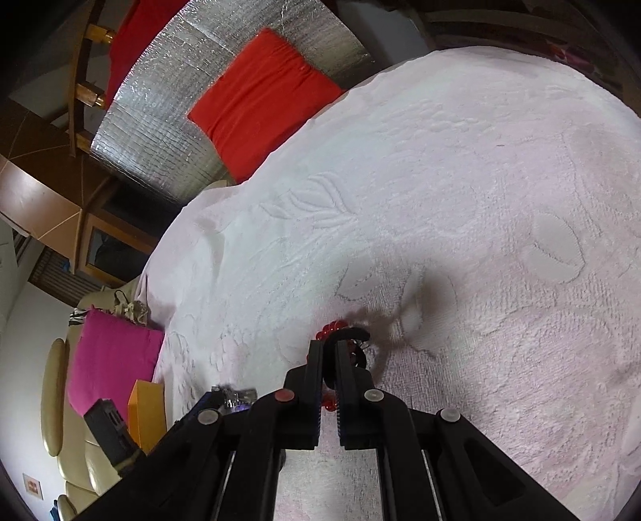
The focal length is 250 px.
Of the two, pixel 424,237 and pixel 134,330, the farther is pixel 134,330.
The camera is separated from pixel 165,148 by 69.7cm.
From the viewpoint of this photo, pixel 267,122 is 54.2cm away.
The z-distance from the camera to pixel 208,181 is 87.6cm.
